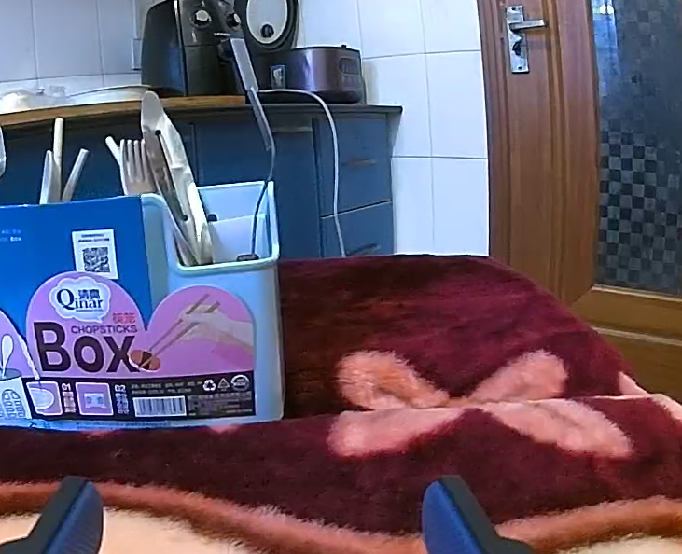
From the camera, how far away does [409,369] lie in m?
0.338

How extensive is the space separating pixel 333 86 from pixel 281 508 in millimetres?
1381

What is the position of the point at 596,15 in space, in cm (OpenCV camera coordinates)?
(65.6, -66.2, 123.1)

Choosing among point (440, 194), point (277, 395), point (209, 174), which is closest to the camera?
point (277, 395)

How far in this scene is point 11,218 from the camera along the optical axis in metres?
0.238

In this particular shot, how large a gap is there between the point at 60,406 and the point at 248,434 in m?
0.101

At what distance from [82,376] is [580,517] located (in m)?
0.233

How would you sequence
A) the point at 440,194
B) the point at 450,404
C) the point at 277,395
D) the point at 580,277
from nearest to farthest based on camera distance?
the point at 277,395
the point at 450,404
the point at 580,277
the point at 440,194

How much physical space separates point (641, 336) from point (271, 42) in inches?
51.46

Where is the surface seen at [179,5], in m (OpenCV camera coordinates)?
(-0.345, -0.632, 1.170)

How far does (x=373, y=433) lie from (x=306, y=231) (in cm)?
106.7

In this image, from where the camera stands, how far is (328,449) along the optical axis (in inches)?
9.63

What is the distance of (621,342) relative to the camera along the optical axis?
1.381 meters

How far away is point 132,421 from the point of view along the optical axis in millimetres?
268

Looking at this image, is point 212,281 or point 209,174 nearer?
point 212,281

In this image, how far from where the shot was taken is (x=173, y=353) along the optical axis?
26.2 cm

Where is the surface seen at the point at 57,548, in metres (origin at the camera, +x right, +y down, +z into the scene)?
(-0.046, 0.045, 0.079)

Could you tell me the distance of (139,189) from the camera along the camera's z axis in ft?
0.991

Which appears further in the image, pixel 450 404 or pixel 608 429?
pixel 450 404

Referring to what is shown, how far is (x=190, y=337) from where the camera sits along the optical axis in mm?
262

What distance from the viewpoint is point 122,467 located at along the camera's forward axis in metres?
0.230

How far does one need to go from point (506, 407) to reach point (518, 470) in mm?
54

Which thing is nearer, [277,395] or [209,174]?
[277,395]
